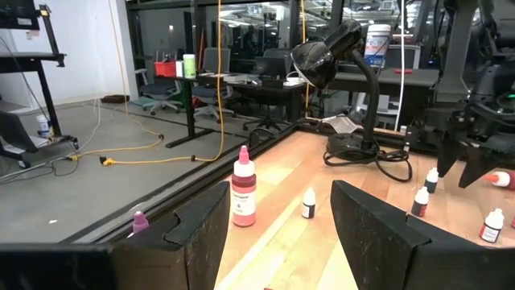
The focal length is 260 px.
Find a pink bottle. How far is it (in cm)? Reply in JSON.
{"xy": [244, 176], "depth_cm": 35.5}
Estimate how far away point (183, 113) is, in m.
4.284
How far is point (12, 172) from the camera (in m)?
2.235
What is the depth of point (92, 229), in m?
1.601
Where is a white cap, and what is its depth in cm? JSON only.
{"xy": [494, 221], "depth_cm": 35.4}
